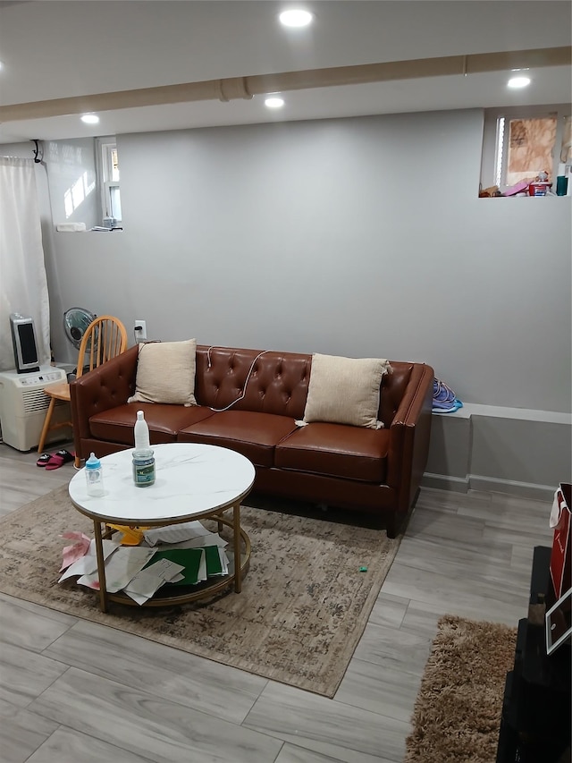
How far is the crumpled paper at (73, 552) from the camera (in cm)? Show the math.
Endpoints: (65, 532), (65, 570)
Physical span ≈ 18.3 cm
Span in pixels = 570 − 532 = 38 px
Focal length ≈ 570 px
Distance = focal length × physical span / span in pixels = 570 × 18.3 / 38 = 274.5 cm
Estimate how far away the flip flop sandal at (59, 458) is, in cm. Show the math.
Endpoints: (44, 468), (73, 455)
Physical span ≈ 21.8 cm
Span in pixels = √((73 − 44)² + (468 − 455)²) = 32 px
Distance = focal length × physical span / span in pixels = 570 × 21.8 / 32 = 388.3 cm
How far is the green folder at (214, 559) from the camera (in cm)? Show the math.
Endpoints: (210, 545), (215, 577)
Physical span ≈ 14.5 cm
Span in pixels = √((215 − 210)² + (577 − 545)²) = 32 px
Distance = focal length × physical span / span in pixels = 570 × 14.5 / 32 = 258.3 cm
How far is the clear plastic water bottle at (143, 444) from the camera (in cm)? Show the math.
Endpoints: (140, 410), (144, 487)
Physical span ≈ 33.4 cm
Span in pixels = √((144 − 140)² + (487 − 410)²) = 77 px
Distance = focal length × physical span / span in pixels = 570 × 33.4 / 77 = 247.2 cm
